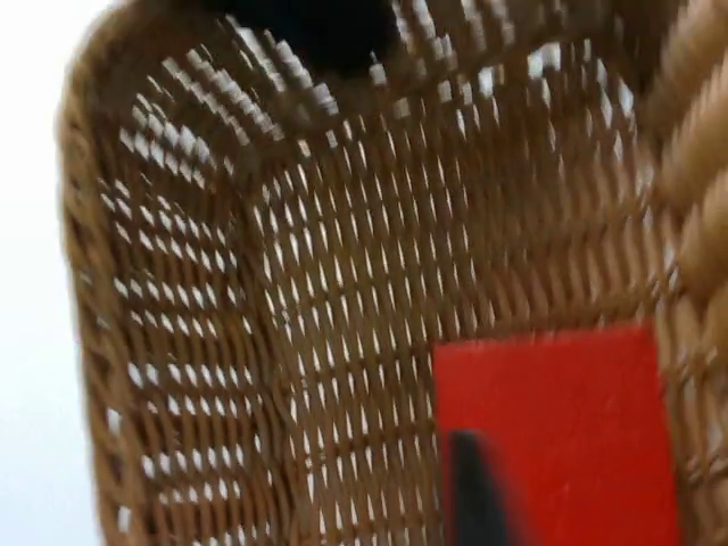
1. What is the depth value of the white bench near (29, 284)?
375 millimeters
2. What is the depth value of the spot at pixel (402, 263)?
282 millimeters
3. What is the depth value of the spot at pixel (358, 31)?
216 millimeters
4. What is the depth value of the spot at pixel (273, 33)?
214 millimeters
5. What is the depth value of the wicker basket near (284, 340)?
289 millimeters
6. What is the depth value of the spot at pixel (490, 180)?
276 millimeters
